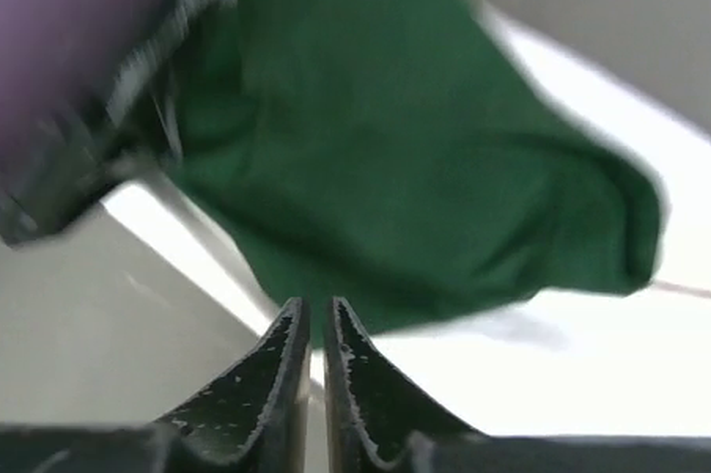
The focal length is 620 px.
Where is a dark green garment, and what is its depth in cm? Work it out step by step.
Pixel: (375, 157)
Opposite edges: (232, 7), (520, 300)
Size in the image = sqrt((520 - 232)^2 + (300 - 7)^2) = 411 px
Actual size ≈ 15.3 cm
Depth = focal length * actual size / size in the image = 620 * 15.3 / 411 = 23.1 cm
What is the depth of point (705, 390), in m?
0.223
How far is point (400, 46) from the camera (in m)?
0.225
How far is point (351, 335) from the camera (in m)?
0.115
